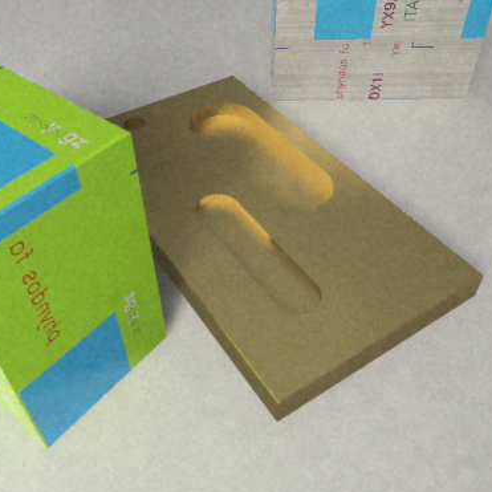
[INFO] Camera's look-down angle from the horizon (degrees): 47
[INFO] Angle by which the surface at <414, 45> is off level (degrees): 90
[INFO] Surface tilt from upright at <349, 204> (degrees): 90
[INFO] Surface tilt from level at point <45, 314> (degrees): 90
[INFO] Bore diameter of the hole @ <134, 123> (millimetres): 11
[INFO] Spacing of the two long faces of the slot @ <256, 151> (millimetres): 36
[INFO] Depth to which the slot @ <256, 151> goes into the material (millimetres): 8
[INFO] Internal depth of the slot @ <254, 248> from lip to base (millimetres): 3
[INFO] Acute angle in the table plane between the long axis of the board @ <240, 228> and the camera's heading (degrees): 33
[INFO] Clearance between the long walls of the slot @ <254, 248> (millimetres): 19
